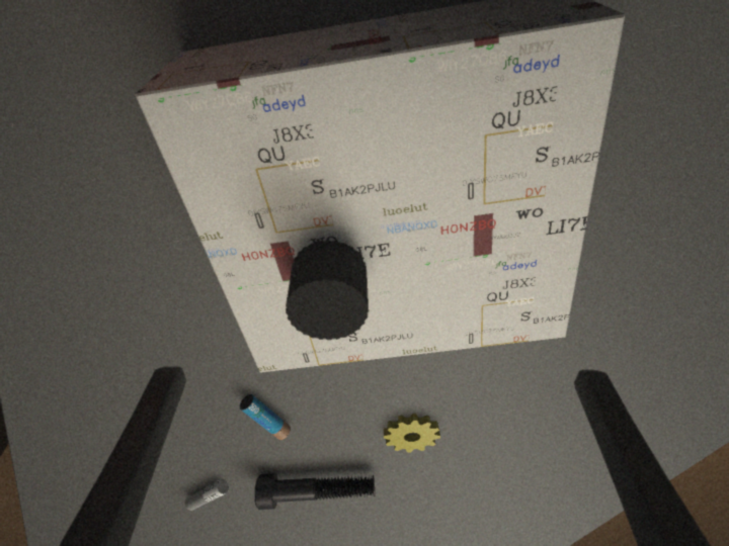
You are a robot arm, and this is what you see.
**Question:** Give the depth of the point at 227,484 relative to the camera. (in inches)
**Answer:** The camera is 17.9 inches from the point at 227,484.

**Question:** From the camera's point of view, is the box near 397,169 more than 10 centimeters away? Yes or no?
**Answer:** yes

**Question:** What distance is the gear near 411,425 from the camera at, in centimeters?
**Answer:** 39.3 centimeters, roughly.

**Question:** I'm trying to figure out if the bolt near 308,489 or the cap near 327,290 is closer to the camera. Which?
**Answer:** The cap, it seems.

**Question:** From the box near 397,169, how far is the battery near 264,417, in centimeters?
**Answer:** About 26.0 centimeters, straight-line.

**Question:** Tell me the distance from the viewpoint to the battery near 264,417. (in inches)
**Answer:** Looks like 14.6 inches.

